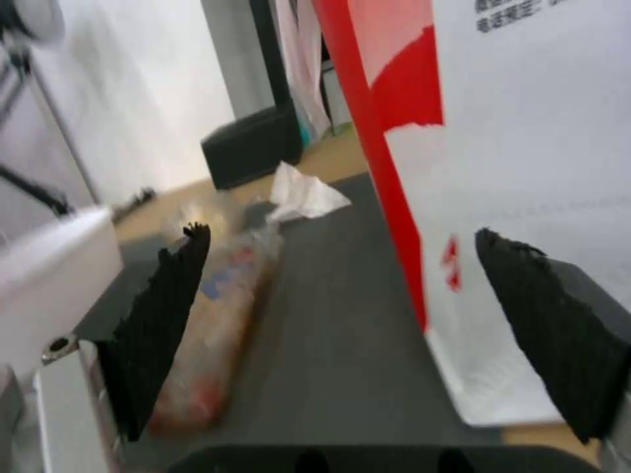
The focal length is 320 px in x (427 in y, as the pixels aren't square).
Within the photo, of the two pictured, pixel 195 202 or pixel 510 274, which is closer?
pixel 510 274

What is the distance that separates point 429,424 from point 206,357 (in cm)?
18.3

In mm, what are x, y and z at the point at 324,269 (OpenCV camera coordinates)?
(8, 28, 355)

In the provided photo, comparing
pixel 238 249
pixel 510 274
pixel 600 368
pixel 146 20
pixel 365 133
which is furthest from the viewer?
pixel 146 20

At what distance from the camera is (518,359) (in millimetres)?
165

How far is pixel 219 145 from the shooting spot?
27.49 inches

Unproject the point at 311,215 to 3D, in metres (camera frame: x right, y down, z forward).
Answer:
(-0.008, -0.021, 0.462)

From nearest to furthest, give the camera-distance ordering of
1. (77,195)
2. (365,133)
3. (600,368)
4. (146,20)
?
(600,368), (365,133), (146,20), (77,195)

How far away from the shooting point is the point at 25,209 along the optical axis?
108.1 centimetres

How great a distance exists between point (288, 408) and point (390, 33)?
0.640ft

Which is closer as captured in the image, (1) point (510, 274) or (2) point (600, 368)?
(2) point (600, 368)

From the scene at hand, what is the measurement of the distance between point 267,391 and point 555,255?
0.201 meters

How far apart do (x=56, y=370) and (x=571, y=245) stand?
0.180 metres

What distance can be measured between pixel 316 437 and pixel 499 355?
118 mm

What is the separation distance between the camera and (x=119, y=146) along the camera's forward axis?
3.130ft

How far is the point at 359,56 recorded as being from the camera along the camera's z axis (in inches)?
6.73

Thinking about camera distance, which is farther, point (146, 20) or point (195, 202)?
point (146, 20)

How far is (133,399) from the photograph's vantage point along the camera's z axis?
0.074m

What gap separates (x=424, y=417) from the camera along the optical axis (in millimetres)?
198

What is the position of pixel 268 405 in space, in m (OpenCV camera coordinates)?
(-0.037, 0.097, 0.241)

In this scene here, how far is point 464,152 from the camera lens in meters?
0.142

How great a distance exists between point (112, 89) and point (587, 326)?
1.085 m

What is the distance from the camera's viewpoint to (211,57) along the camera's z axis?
0.800 meters
